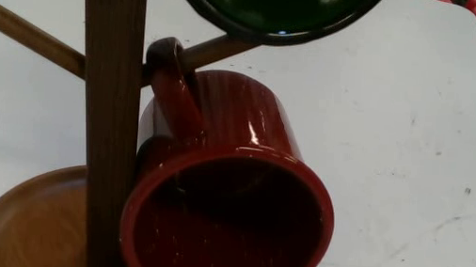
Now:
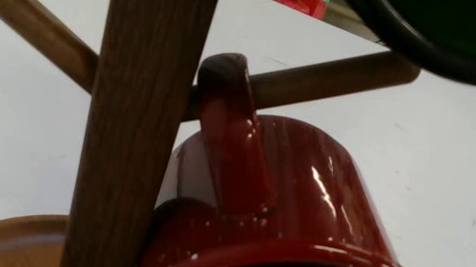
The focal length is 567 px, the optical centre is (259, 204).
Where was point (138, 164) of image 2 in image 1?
[121, 118]
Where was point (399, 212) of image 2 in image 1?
[348, 123]
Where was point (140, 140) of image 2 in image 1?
[119, 103]
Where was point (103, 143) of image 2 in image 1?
[97, 108]
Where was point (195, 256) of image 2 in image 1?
[161, 164]
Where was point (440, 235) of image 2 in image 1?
[383, 137]
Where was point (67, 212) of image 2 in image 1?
[84, 163]
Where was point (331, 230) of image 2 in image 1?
[241, 139]
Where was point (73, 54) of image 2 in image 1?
[69, 58]
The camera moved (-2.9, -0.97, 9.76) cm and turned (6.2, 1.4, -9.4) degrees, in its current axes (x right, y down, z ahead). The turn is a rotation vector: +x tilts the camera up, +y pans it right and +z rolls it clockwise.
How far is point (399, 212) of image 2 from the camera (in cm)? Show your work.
Same point in image 1: (348, 123)
Lens distortion: small
Without the rotation = (348, 123) rotated by (-6.2, -1.4, 9.4) degrees = (340, 199)
Disparity in x = 340 − 399 = -59 px
Pixels from centre = 340 − 259 = 81 px
Depth = (focal length × move right − pixels from centre × move ahead) / disparity = (567 × (-2.9) − 81 × 9.76) / (-59) = (-1644.3 − 790.56) / (-59) = -2434.86 / (-59) = 41.3 cm
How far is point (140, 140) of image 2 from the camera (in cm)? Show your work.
Same point in image 1: (119, 103)
Lens distortion: small
Without the rotation = (119, 103) rotated by (-6.2, -1.4, 9.4) degrees = (120, 142)
Disparity in x = 120 − 140 = -20 px
Pixels from centre = 120 − 259 = -139 px
Depth = (focal length × move right − pixels from centre × move ahead) / disparity = (567 × (-2.9) − (-139) × 9.76) / (-20) = (-1644.3 − (-1356.64)) / (-20) = -287.66 / (-20) = 14.4 cm
